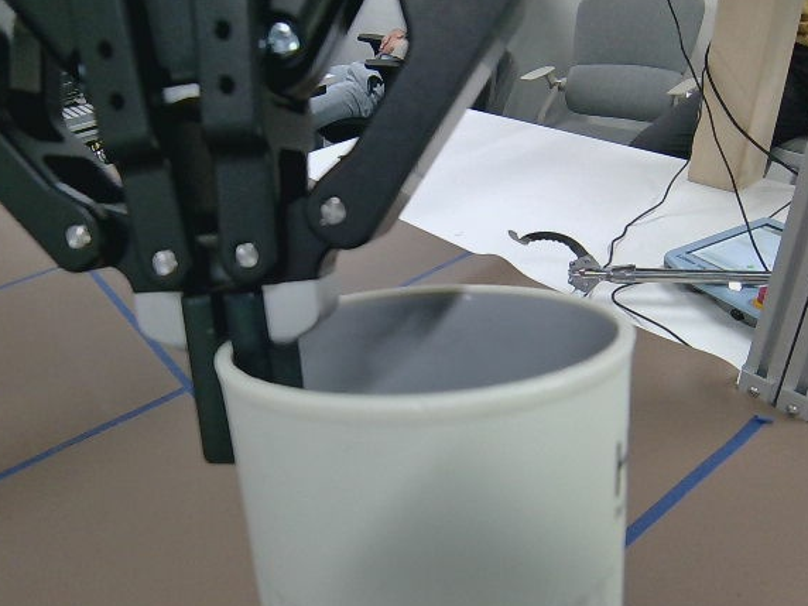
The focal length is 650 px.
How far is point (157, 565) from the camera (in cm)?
49.3
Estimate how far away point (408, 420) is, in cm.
10.5
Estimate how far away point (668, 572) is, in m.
0.443
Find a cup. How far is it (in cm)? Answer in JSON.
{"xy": [435, 489], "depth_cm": 10.9}
